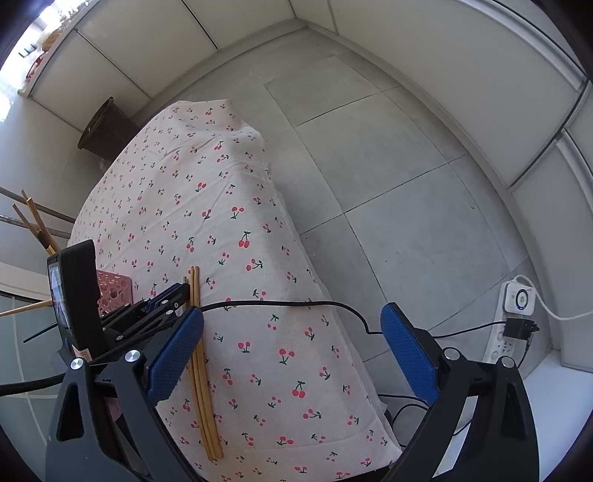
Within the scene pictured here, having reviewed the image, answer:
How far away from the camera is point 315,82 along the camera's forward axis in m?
0.62

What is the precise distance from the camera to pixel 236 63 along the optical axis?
32.14 inches

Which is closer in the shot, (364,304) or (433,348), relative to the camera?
(433,348)

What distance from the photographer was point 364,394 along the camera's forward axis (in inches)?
7.22

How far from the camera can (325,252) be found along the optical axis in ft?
1.58

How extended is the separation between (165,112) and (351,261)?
504 mm

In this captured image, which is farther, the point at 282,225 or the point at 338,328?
the point at 282,225

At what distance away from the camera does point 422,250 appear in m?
0.42

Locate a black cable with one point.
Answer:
[282, 303]

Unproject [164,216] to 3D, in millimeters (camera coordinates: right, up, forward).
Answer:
(-181, 40, 285)

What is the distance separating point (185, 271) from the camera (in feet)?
0.82

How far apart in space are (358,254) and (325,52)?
81.0cm

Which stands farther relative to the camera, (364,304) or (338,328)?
(364,304)

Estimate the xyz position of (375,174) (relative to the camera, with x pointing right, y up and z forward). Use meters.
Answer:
(0.192, 0.163, 0.488)

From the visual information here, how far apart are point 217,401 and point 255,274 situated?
15.3cm

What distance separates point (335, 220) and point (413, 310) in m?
0.25

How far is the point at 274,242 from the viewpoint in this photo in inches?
9.28

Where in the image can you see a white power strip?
[494, 343]

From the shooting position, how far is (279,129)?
0.61 meters
